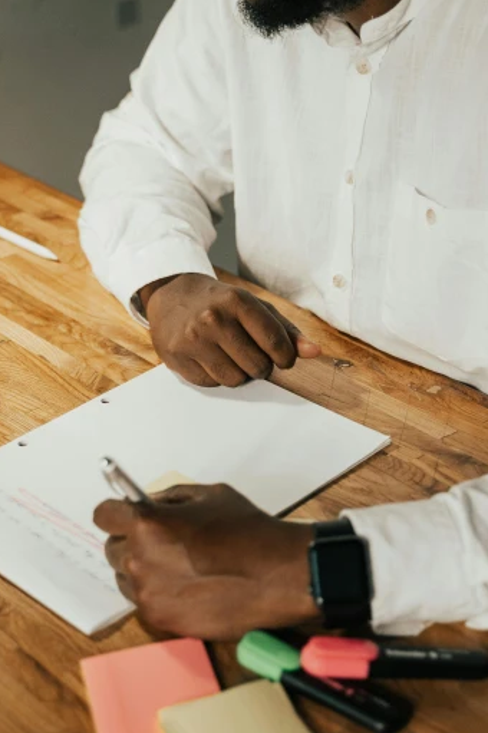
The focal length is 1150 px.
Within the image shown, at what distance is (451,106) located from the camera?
118 cm

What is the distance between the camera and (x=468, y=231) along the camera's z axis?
3.93 feet

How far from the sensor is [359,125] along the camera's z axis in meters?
1.29

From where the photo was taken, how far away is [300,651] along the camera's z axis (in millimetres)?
806

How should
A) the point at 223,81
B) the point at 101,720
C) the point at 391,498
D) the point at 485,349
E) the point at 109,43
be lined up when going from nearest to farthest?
the point at 101,720 → the point at 391,498 → the point at 485,349 → the point at 223,81 → the point at 109,43

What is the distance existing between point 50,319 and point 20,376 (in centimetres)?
13

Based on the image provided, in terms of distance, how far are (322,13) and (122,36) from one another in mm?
2126

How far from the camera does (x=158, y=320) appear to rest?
1234 mm

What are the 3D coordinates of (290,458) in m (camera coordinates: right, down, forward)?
(0.04, 0.08, 1.04)

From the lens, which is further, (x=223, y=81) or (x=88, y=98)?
(x=88, y=98)

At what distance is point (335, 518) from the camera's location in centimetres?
94

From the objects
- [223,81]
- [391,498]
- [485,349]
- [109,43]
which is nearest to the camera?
[391,498]

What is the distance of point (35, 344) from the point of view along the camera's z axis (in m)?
1.26

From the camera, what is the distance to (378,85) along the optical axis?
4.11ft

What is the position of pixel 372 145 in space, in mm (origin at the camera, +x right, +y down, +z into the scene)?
(144, -248, 1280)

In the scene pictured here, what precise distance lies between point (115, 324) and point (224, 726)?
63 cm

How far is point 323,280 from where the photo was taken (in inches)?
55.6

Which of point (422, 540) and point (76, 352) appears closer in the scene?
point (422, 540)

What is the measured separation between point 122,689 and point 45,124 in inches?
101

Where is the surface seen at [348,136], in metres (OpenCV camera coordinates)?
(0.12, -0.26, 1.32)

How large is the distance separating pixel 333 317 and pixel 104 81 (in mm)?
2084

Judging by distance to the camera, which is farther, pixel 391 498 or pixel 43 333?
pixel 43 333

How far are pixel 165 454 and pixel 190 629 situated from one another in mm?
250
